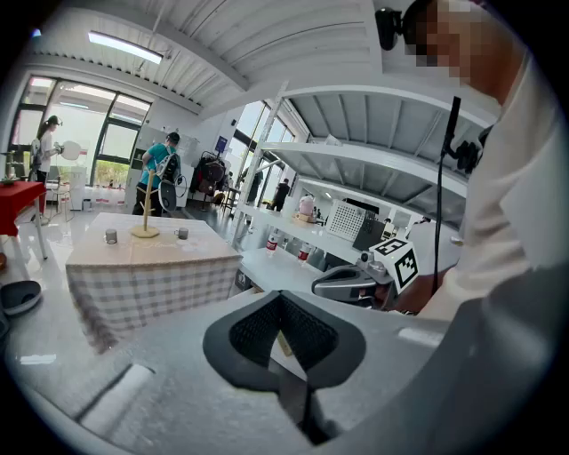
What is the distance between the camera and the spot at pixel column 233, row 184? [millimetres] Approx. 4516 millimetres
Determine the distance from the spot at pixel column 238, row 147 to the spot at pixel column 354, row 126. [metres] Approx. 4.37 metres
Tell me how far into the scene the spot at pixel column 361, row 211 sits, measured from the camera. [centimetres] Approx. 75 centimetres
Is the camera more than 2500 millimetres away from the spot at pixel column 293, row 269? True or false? False
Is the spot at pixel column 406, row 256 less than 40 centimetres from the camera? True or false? True
